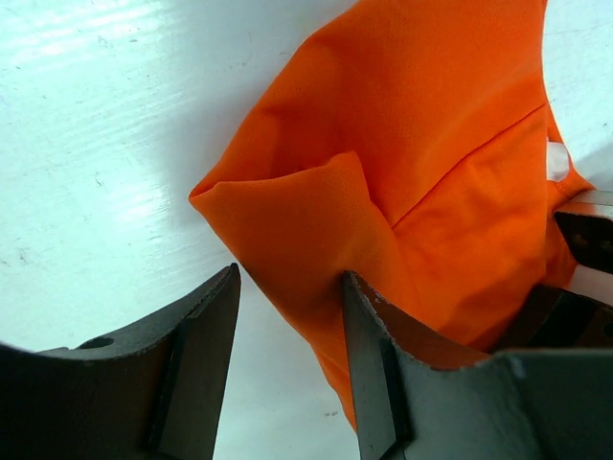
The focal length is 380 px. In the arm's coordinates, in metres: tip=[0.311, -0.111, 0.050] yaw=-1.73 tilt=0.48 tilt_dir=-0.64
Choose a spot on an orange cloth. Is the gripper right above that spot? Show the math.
Orange cloth: at (386, 162)
Spot straight below the gripper: (288, 271)
Offset right in the image ≈ 0.051 m
Offset up in the image ≈ 0.036 m
Image right, in the arm's axes = (cos(yaw), sin(yaw)) = (cos(-1.73), sin(-1.73)) = (-0.159, -0.987)
Image up, in the arm's axes = (-sin(yaw), cos(yaw)) = (0.987, -0.159)
Move = offset right × image right + offset up × image up = 0.051 × (-0.159, -0.987) + 0.036 × (0.987, -0.159) = (0.027, -0.056) m
Goal = tip + move = (0.311, -0.111) + (0.027, -0.056) = (0.338, -0.167) m
Length of the move = √(0.027² + (-0.056)²) = 0.062 m
Lined up (within 0.02 m)? 0.062 ≥ 0.02, so no
